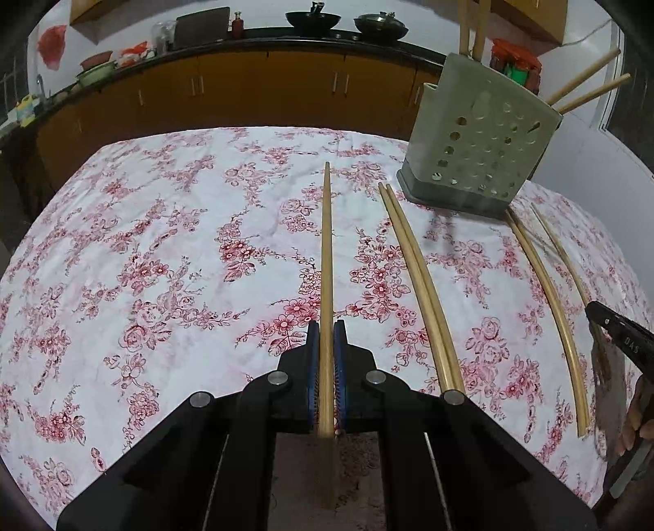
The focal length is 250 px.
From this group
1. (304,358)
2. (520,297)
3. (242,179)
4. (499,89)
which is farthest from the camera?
(242,179)

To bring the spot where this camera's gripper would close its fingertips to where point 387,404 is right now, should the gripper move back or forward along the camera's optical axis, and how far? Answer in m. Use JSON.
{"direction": "back", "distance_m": 0.068}

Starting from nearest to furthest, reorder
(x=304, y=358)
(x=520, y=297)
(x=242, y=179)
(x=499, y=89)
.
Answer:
1. (x=304, y=358)
2. (x=499, y=89)
3. (x=520, y=297)
4. (x=242, y=179)

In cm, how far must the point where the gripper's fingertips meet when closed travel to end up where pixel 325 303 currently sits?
1.6

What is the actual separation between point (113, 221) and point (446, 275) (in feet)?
0.920

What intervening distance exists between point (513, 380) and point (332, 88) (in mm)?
1352

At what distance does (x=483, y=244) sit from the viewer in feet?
0.646

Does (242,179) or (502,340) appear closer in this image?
(502,340)

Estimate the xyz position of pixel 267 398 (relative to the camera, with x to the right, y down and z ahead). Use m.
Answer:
(-0.017, 0.039, 0.065)

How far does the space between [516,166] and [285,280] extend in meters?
0.236

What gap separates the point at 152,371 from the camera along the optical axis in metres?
0.101

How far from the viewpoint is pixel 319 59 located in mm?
922

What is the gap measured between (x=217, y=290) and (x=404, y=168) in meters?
0.205

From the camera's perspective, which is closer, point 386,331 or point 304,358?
point 304,358

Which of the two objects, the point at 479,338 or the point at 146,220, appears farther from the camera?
the point at 146,220

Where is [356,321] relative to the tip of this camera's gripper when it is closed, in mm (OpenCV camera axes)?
(17, -4, 7)

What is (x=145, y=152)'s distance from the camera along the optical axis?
244mm

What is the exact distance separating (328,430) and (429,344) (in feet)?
0.247

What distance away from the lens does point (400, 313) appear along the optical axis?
0.144m

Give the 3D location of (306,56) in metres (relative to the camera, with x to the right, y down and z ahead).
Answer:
(-0.095, -1.011, 0.909)

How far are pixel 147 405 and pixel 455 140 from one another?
27.4 cm

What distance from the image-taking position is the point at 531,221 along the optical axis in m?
0.248

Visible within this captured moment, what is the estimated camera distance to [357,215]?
0.642 ft

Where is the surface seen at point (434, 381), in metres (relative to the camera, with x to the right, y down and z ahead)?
(0.059, 0.063, 0.118)

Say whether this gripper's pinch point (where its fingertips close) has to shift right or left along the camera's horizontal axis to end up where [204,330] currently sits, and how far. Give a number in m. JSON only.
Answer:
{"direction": "left", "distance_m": 0.066}

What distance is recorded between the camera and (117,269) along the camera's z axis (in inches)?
5.32

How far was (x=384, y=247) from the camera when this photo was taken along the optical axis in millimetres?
177
